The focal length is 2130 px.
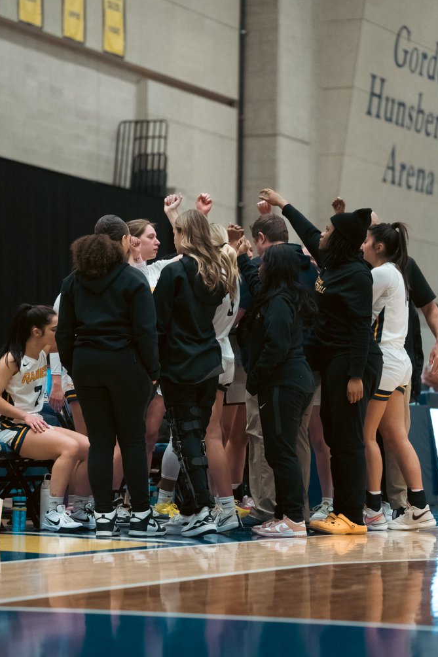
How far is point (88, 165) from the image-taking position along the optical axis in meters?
28.8

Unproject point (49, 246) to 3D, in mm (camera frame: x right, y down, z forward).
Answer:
(-2156, -1045, 27134)

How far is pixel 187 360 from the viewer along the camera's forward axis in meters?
11.2

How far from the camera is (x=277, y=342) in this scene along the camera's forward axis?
11.3 metres

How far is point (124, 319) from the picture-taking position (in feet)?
35.2

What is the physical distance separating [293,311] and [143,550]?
7.42ft

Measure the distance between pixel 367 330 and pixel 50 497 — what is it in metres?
2.03

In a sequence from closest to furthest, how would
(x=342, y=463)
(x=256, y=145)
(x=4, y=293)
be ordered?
(x=342, y=463) → (x=4, y=293) → (x=256, y=145)

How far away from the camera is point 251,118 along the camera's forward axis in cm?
3346

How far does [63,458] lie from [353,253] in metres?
1.95

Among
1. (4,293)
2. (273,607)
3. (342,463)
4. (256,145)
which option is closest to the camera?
(273,607)

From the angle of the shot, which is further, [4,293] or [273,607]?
[4,293]

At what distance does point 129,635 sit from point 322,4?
30.0m

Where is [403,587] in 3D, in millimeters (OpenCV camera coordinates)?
(659, 927, 7625)

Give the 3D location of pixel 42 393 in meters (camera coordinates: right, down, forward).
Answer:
(-1.06, 0.39, 12.91)

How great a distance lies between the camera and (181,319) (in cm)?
1140

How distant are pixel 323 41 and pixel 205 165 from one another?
4.15 meters

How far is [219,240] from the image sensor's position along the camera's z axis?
11639 mm

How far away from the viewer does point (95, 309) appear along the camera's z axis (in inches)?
423

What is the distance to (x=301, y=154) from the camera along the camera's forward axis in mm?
34245

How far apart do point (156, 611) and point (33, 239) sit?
66.8ft

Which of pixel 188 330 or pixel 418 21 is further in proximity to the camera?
pixel 418 21

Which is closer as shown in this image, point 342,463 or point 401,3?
point 342,463
